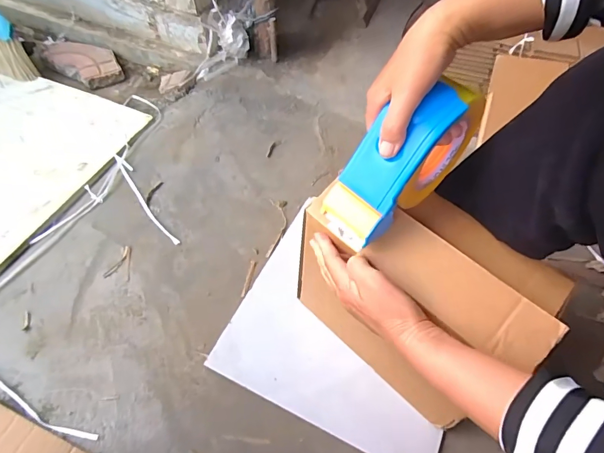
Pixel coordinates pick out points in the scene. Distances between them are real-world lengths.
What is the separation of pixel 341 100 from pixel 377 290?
662mm

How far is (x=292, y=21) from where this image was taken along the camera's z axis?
41.58 inches

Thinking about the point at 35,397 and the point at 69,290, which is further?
the point at 69,290

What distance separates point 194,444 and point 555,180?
0.51 metres

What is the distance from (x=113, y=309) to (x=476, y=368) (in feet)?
1.76

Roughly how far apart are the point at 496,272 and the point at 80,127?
84.4cm

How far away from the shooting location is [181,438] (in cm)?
52.2

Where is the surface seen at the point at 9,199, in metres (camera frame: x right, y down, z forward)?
(-0.562, -0.051, 0.761)

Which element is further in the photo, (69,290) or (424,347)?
(69,290)

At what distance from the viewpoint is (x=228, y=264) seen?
67.4 cm

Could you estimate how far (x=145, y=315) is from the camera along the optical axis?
0.62 metres

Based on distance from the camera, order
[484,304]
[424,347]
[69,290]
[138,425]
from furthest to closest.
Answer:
[69,290] → [138,425] → [484,304] → [424,347]

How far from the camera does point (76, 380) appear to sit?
56.3cm

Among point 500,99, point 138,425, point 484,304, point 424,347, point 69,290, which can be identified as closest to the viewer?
point 424,347

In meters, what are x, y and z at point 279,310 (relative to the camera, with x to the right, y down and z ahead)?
(-0.034, 0.131, 0.617)

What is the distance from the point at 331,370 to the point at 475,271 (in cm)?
27.7

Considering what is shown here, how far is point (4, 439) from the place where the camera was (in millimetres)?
511

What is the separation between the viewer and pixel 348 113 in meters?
0.88

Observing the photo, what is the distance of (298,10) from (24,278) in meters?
0.91

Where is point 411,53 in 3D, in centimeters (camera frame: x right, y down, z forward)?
(9.1, -14.5, 33.1)

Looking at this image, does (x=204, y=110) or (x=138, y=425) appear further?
(x=204, y=110)

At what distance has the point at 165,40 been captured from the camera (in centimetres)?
99.7

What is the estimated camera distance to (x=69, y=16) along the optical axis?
3.447ft
